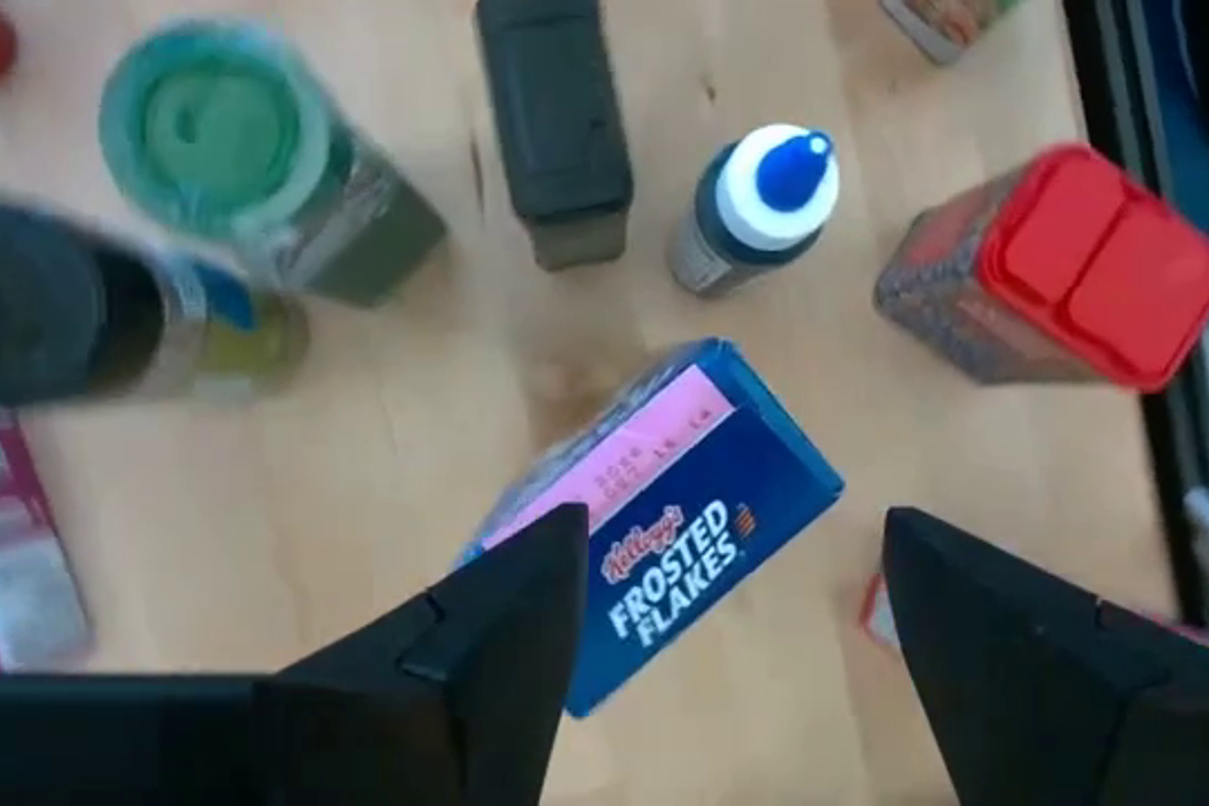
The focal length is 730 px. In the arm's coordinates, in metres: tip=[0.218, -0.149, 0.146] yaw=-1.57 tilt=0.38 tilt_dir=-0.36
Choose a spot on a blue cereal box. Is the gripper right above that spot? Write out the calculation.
Blue cereal box: pixel (701, 480)
Spot straight below the gripper: (698, 511)
Error right in the picture ≈ 0.001 m
Error up in the picture ≈ 0.006 m
Picture right, in the arm's axes = (cos(yaw), sin(yaw)) = (cos(-1.57), sin(-1.57)) = (0.001, -1.000)
Picture up, in the arm's axes = (-sin(yaw), cos(yaw)) = (1.000, 0.001)
Move = error right * picture right + error up * picture up = 0.001 * (0.001, -1.000) + 0.006 * (1.000, 0.001) = (0.006, -0.001) m
Goal = tip + move = (0.218, -0.149) + (0.006, -0.001) = (0.224, -0.150) m
Length of the move = sqrt(0.006^2 + (-0.001)^2) = 0.006 m
Lined up (within 0.02 m)? 0.006 < 0.02, so yes
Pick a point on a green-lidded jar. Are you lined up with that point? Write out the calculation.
Green-lidded jar: pixel (236, 153)
Spot straight below the gripper: (698, 511)
Error right in the picture ≈ -0.091 m
Error up in the picture ≈ 0.071 m
Picture right, in the arm's axes = (cos(yaw), sin(yaw)) = (cos(-1.57), sin(-1.57)) = (0.001, -1.000)
Picture up, in the arm's axes = (-sin(yaw), cos(yaw)) = (1.000, 0.001)
Move = error right * picture right + error up * picture up = -0.091 * (0.001, -1.000) + 0.071 * (1.000, 0.001) = (0.071, 0.091) m
Goal = tip + move = (0.218, -0.149) + (0.071, 0.091) = (0.289, -0.058) m
Length of the move = sqrt(0.071^2 + 0.091^2) = 0.115 m
Lined up (within 0.02 m)? 0.115 >= 0.02, so no
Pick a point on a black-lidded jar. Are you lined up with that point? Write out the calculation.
Black-lidded jar: pixel (95, 321)
Spot straight below the gripper: (698, 511)
Error right in the picture ≈ -0.121 m
Error up in the picture ≈ 0.037 m
Picture right, in the arm's axes = (cos(yaw), sin(yaw)) = (cos(-1.57), sin(-1.57)) = (0.001, -1.000)
Picture up, in the arm's axes = (-sin(yaw), cos(yaw)) = (1.000, 0.001)
Move = error right * picture right + error up * picture up = -0.121 * (0.001, -1.000) + 0.037 * (1.000, 0.001) = (0.037, 0.121) m
Goal = tip + move = (0.218, -0.149) + (0.037, 0.121) = (0.255, -0.028) m
Length of the move = sqrt(0.037^2 + 0.121^2) = 0.127 m
Lined up (within 0.02 m)? 0.127 >= 0.02, so no
